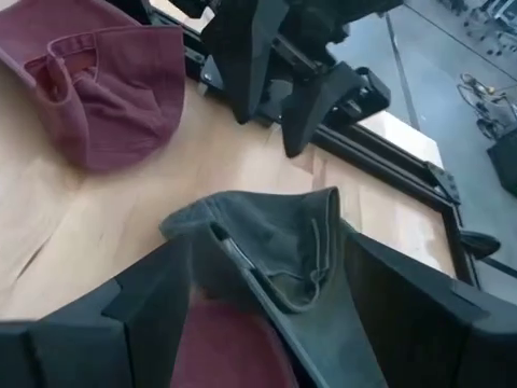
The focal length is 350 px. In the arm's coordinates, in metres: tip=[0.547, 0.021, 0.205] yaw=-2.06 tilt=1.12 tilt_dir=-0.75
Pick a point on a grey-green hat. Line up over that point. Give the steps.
Grey-green hat: at (274, 243)
Going straight down, the gripper lands at: (110, 380)
Error right in the picture ~ 0.119 m
Error up in the picture ~ 0.124 m
Picture right, in the arm's axes = (cos(yaw), sin(yaw)) = (cos(-2.06), sin(-2.06)) = (-0.470, -0.883)
Picture up, in the arm's axes = (-sin(yaw), cos(yaw)) = (0.883, -0.470)
Move = error right * picture right + error up * picture up = 0.119 * (-0.470, -0.883) + 0.124 * (0.883, -0.470) = (0.054, -0.163) m
Goal = tip + move = (0.547, 0.021) + (0.054, -0.163) = (0.601, -0.142) m
Length of the move = sqrt(0.054**2 + (-0.163)**2) = 0.172 m
Lined up before moving (within 0.02 m)? 0.172 >= 0.02, so no
